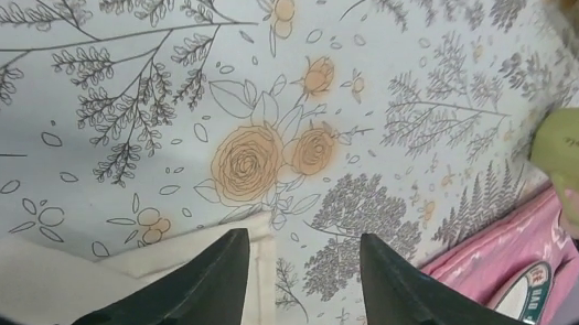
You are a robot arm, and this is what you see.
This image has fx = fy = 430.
Query: Looking down the gripper's axis, how far ahead of the tips is the cloth at (x=478, y=267)?
Result: ~0.119 m
Query: Relative to my fingertips, how far to the side is the cloth at (x=478, y=267)?
Result: 0.159 m to the right
